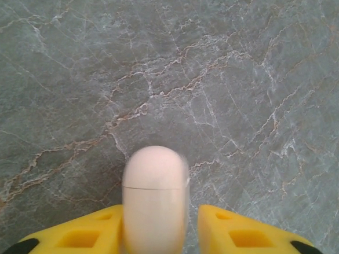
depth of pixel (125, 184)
About 8.6 centimeters.
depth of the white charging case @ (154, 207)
About 8.0 centimeters.
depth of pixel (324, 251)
About 20.2 centimeters.
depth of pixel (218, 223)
About 7.6 centimeters.
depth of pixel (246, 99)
About 17.8 centimeters.
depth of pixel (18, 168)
About 9.4 centimeters.
